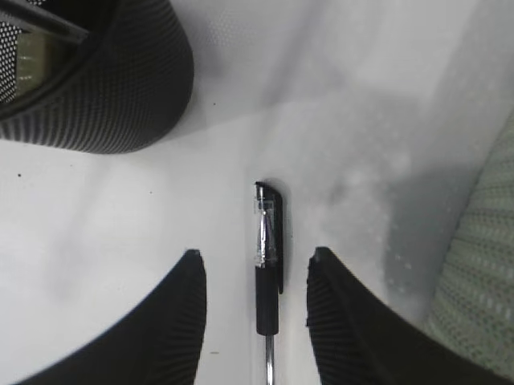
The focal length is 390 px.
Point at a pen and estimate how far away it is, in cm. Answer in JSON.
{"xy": [268, 200], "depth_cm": 18.0}
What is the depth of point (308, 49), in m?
0.187
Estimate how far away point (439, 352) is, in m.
0.068
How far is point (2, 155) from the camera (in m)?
0.186
